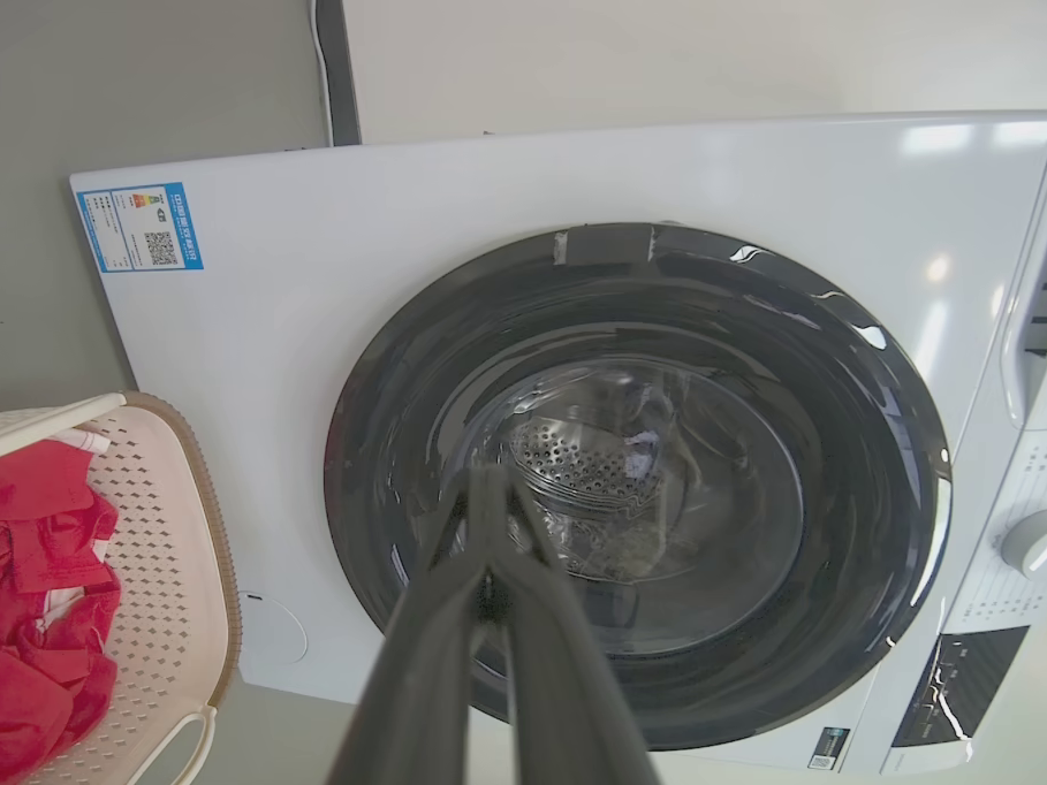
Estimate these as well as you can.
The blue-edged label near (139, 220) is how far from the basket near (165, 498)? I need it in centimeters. They're about 22.1 centimeters apart.
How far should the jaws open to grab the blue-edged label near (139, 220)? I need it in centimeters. About 6.2 centimeters.
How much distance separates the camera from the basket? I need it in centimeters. Somewhere near 45.1 centimeters.
